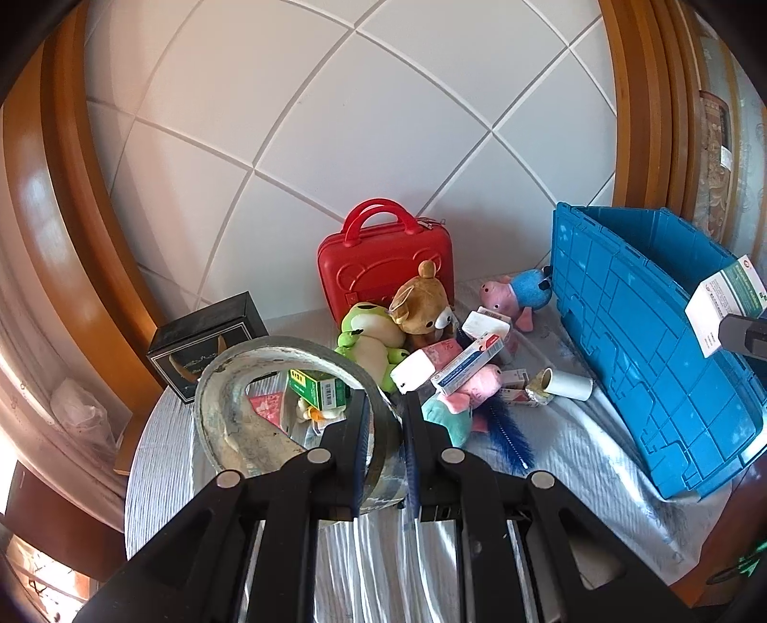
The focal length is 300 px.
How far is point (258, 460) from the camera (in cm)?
12.3
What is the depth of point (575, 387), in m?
0.46
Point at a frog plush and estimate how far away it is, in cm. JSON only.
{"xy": [368, 340], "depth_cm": 57.6}
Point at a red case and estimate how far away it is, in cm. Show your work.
Pixel: (383, 269)
Endpoints: (317, 266), (452, 244)
Span in pixels = sqrt((452 - 317)^2 + (266 - 244)^2) = 137 px
Actual span ≈ 29.1 cm
Distance from the camera = focal length * actual span / span in pixels = 300 * 29.1 / 137 = 63.7 cm
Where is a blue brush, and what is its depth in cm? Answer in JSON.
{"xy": [512, 442], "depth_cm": 42.4}
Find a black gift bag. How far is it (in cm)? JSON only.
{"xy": [206, 336], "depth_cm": 53.9}
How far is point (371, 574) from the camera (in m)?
0.31
